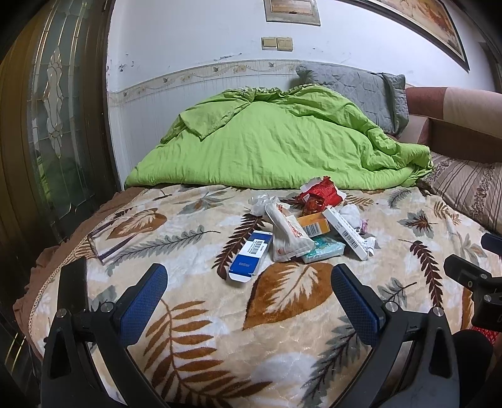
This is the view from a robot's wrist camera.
Let me know whether the orange box exceeds 2 cm in width.
(A) No (B) Yes
-> B
